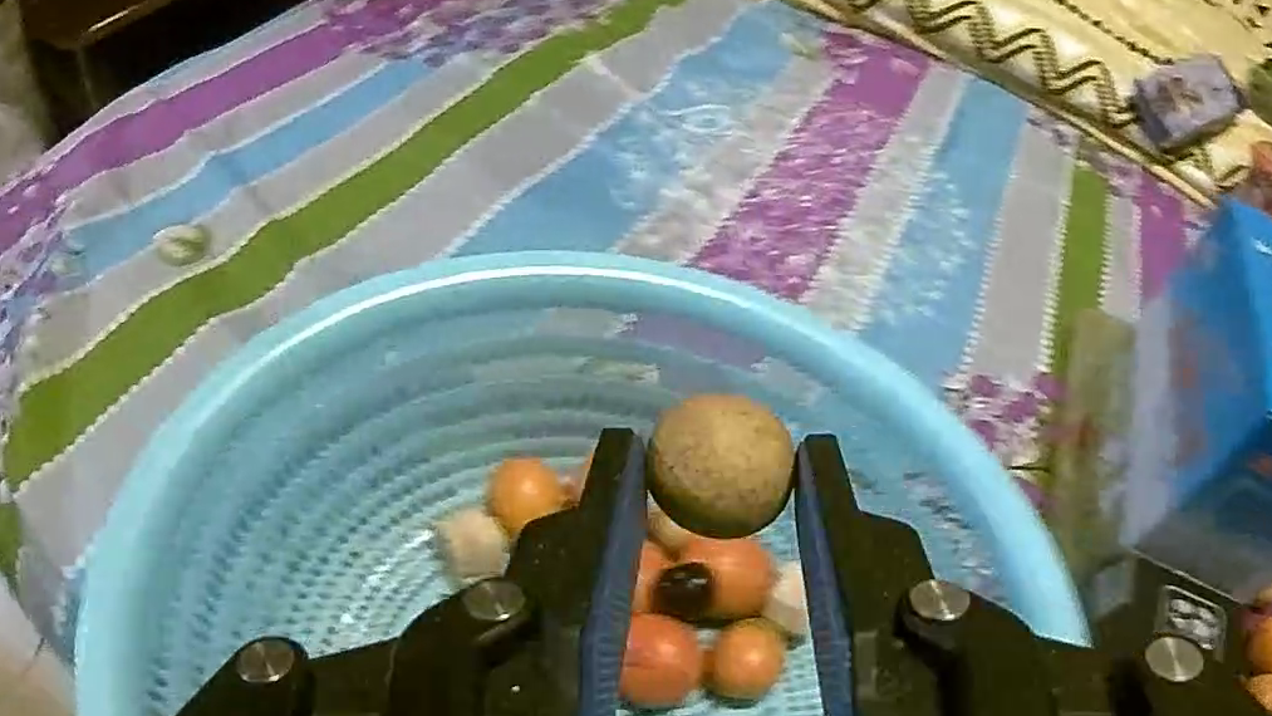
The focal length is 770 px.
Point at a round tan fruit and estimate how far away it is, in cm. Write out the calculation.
Pixel: (720, 467)
Endpoints: (710, 538), (729, 394)
Size in pixels = sqrt((729 - 710)^2 + (538 - 394)^2) = 145 px
Actual size: about 2.4 cm
Distance = focal length * actual size / size in pixels = 770 * 2.4 / 145 = 12.7 cm
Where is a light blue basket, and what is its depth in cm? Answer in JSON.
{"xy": [255, 430], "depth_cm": 25.2}
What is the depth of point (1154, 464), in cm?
30.6
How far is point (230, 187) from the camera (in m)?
0.442
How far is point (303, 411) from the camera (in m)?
0.273
